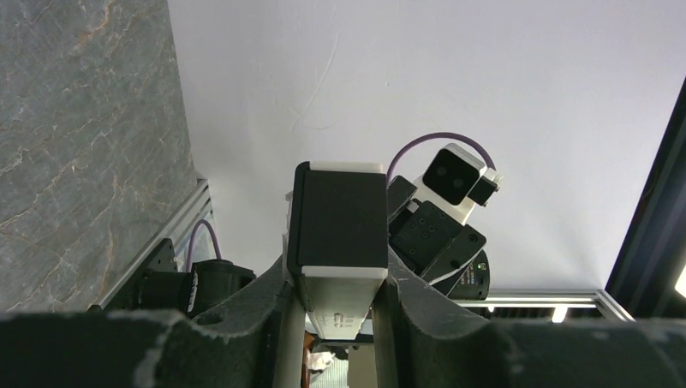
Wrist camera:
<question>Ranking point 594,43 and point 275,346 by distance from the camera, which comes out farther? Reply in plain English.</question>
<answer>Between point 594,43 and point 275,346, the one lying at greater depth is point 594,43.</answer>
<question>Point 630,286: how much farther than point 664,20? (Unit: cm) Reply in plain English.</question>
<answer>The range offset of point 630,286 beyond point 664,20 is 168.4 centimetres.</answer>
<question>Distance of point 291,165 from camera < 30 centimetres?</question>
<answer>No.</answer>
<question>What is the distance between point 384,358 and point 275,346, measured point to point? (Unit: cm) Reply in plain English.</question>
<answer>The estimated distance from point 275,346 to point 384,358 is 3.6 centimetres.</answer>
